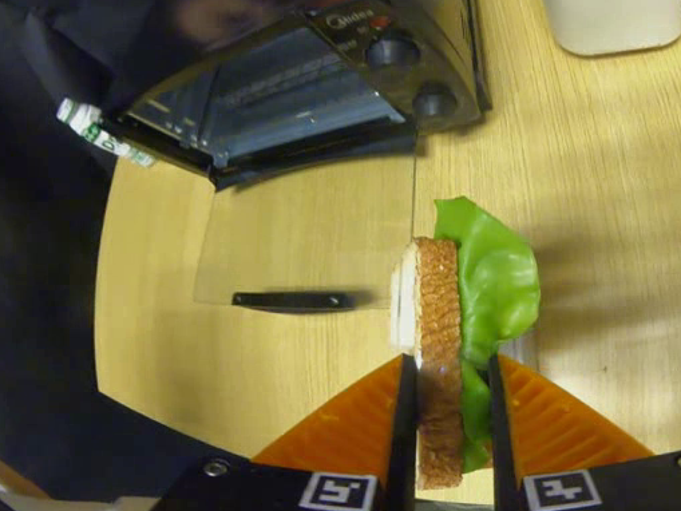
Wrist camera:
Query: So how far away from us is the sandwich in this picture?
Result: Approximately 0.137 m.
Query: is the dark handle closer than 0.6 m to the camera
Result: Yes.
